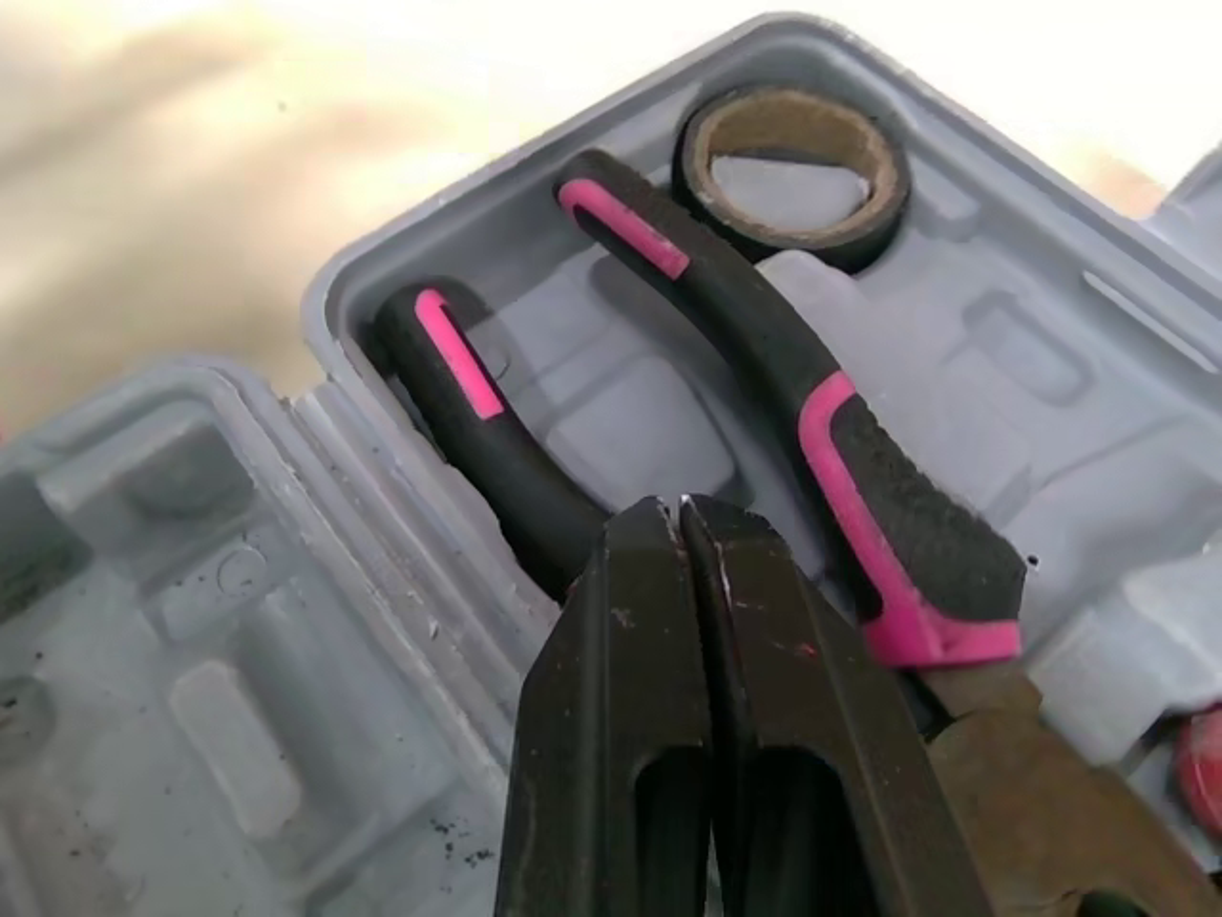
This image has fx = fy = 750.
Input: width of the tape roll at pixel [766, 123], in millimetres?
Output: Maybe 41 millimetres.
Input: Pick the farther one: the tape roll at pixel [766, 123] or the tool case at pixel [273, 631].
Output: Farther: the tape roll
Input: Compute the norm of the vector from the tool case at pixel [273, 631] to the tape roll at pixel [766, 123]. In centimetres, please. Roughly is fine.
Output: It comes to 12 centimetres.
